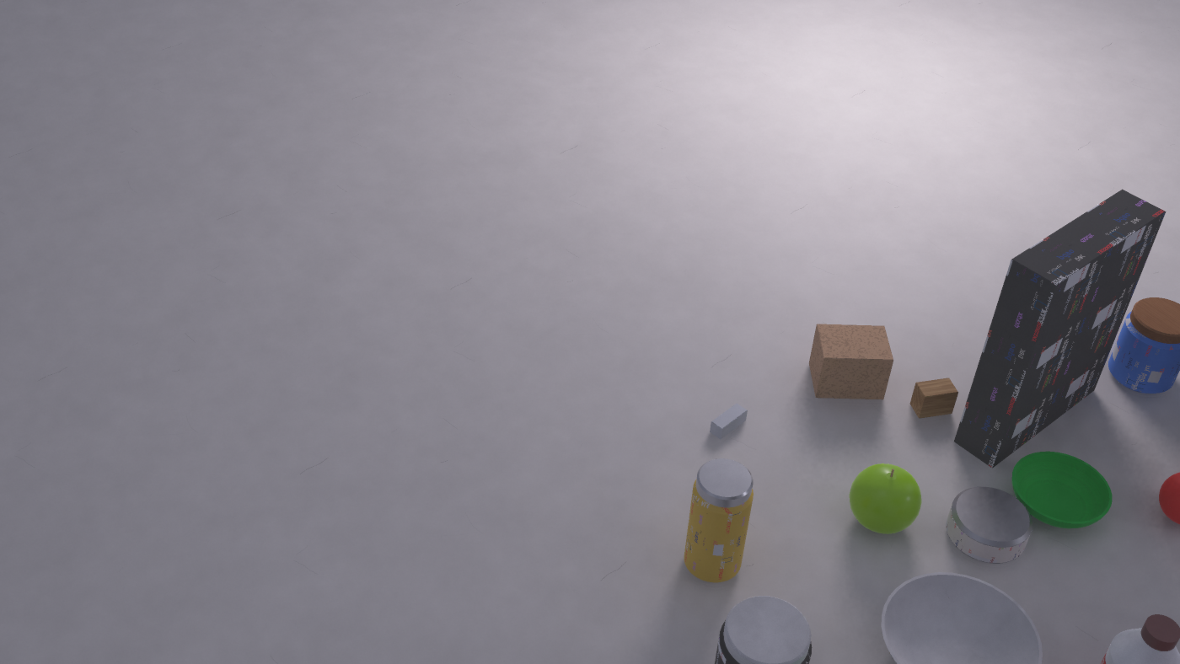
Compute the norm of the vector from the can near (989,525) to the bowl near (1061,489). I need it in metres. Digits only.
0.14
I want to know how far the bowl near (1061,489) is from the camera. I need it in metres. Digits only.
1.44
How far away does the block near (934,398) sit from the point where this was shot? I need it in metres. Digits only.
1.51
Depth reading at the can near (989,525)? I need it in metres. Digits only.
1.36
